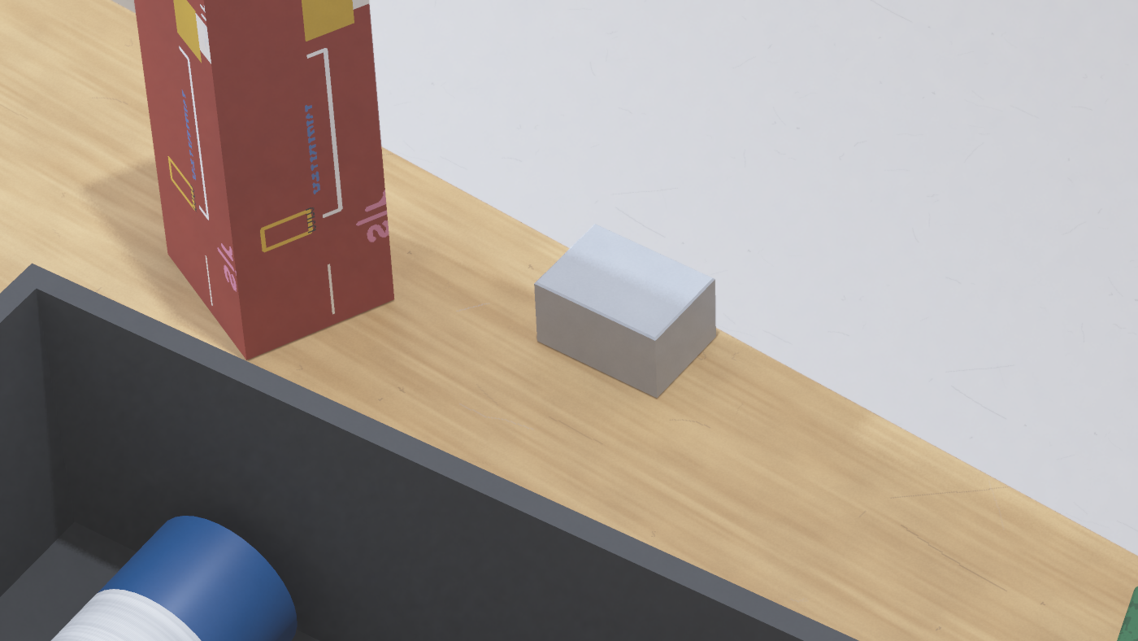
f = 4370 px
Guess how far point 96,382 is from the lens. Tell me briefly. About 5.0 feet.
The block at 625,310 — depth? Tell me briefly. Depth: 5.3 feet.
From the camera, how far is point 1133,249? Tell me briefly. Roughly 9.7 feet from the viewpoint.
